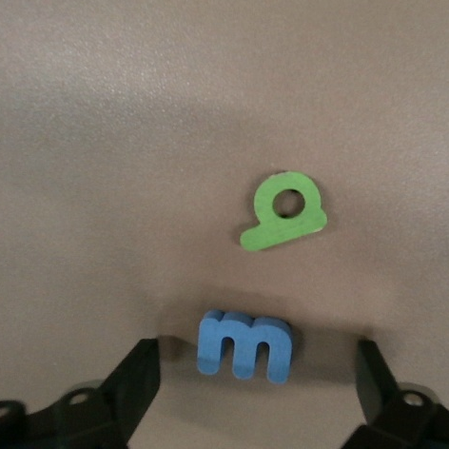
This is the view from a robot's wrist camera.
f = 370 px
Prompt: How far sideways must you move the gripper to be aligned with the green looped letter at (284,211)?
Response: Probably 0.012 metres to the right.

